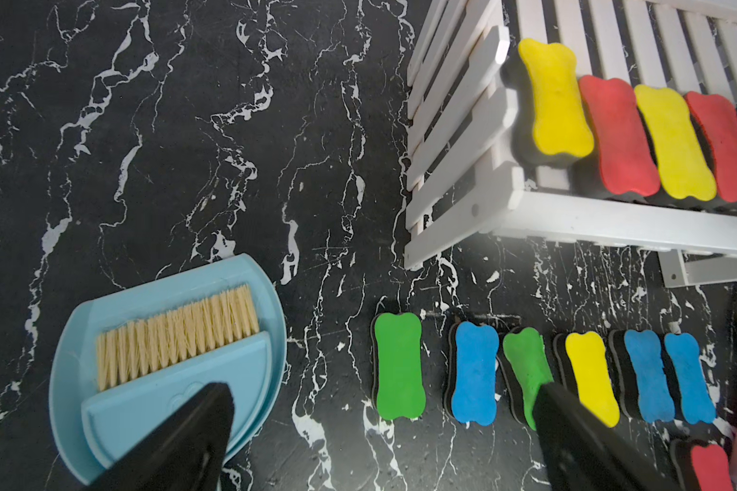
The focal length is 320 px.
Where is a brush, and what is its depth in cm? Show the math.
Location: (142, 347)
Edge pixels: (164, 312), (182, 360)
Apparent span = sqrt((182 - 164)^2 + (360 - 312)^2) = 51 px
True span: about 3.6 cm
Depth = focal length * true span / apparent span = 320 * 3.6 / 51 = 22.6 cm
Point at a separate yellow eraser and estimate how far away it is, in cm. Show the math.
Location: (687, 178)
Edge pixels: (656, 88), (693, 197)
Apparent span = sqrt((693 - 656)^2 + (197 - 88)^2) = 115 px
True span: about 6.7 cm
Depth = focal length * true span / apparent span = 320 * 6.7 / 115 = 18.6 cm
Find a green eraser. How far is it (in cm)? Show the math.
Location: (400, 395)
Edge pixels: (375, 367), (420, 365)
Apparent span = sqrt((420 - 375)^2 + (367 - 365)^2) = 45 px
True span: about 3.5 cm
Depth = focal length * true span / apparent span = 320 * 3.5 / 45 = 24.9 cm
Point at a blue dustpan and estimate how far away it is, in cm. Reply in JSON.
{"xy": [75, 393], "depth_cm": 21.4}
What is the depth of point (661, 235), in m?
0.176
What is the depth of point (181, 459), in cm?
7.8
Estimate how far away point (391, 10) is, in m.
0.372
